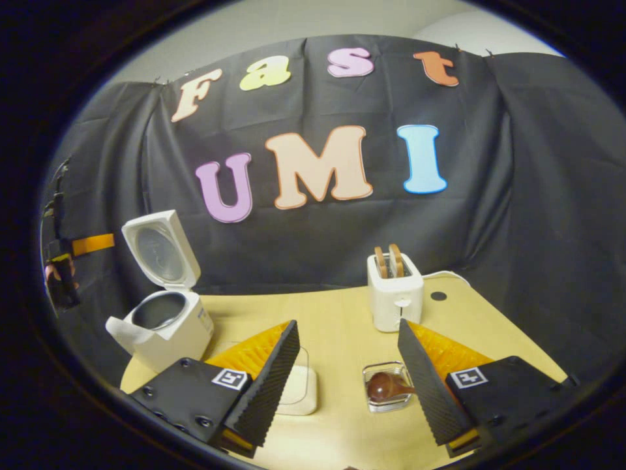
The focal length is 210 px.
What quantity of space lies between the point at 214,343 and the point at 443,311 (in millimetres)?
689

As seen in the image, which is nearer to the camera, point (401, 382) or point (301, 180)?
point (401, 382)

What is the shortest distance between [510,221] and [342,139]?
0.834 meters

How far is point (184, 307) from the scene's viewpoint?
0.421 metres

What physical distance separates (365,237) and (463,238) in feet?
1.344

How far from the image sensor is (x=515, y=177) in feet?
1.811

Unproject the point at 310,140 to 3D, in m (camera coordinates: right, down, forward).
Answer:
(-0.022, -0.389, 0.696)

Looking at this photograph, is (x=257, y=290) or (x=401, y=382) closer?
(x=401, y=382)

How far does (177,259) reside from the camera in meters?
0.461

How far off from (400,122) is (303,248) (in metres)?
0.673

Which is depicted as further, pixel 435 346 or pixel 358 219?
pixel 358 219

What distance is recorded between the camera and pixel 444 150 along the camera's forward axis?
62.5 centimetres

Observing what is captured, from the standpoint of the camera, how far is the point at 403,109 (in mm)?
616

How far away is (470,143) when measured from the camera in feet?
1.921

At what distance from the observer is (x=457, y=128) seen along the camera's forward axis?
0.587 meters

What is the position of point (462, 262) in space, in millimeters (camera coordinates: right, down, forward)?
(615, 127, 705)

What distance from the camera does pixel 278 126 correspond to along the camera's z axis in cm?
68.8

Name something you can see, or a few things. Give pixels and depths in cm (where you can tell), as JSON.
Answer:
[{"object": "toaster", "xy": [395, 294], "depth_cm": 41.6}, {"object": "brown spoon", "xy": [387, 386], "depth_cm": 22.9}, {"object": "clear container", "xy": [299, 390]}]
